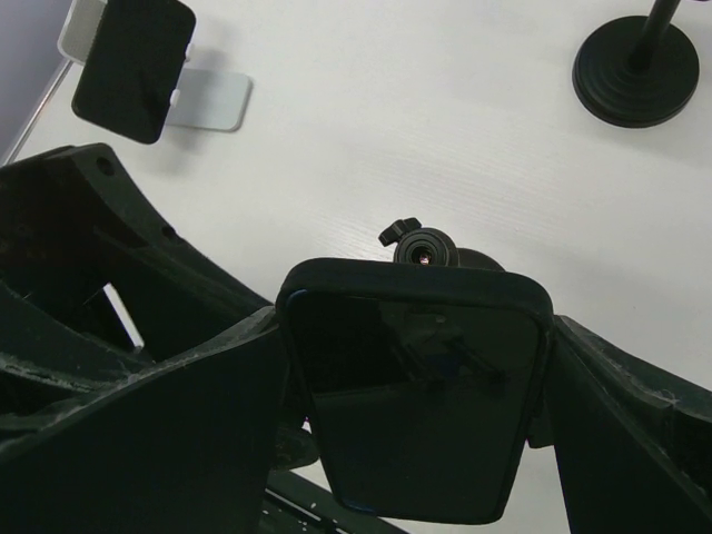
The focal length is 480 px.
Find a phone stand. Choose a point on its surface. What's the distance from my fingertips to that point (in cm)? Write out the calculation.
Where the fingertips would meet: at (415, 323), depth: about 14.9 cm
Phone stand: at (634, 75), depth: about 43.8 cm
Ahead = object depth - fingertip depth = 43.8 - 14.9 = 28.9 cm
Right of the fingertips: about 19.7 cm
Down from the fingertips: about -19.3 cm
Distance = sqrt(ahead^2 + right^2 + down^2) = sqrt(28.9^2 + 19.7^2 + (-19.3)^2) = 39.9 cm
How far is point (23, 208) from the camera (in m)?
0.15
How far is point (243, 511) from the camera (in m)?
0.10
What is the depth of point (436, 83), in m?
0.48
